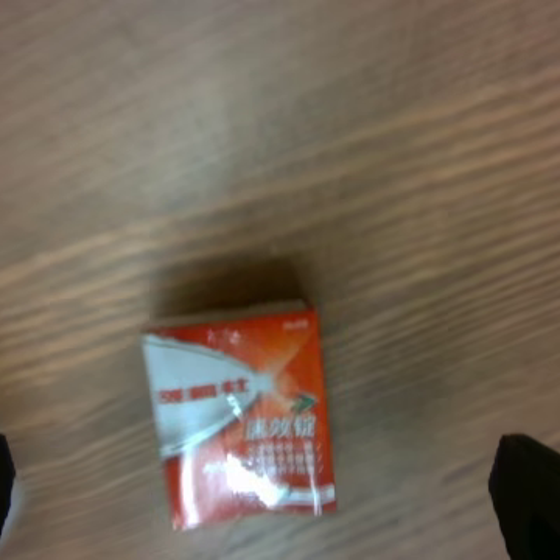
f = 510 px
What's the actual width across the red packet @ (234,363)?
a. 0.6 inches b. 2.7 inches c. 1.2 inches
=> b.
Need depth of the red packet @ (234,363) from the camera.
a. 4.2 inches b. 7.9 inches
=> b.
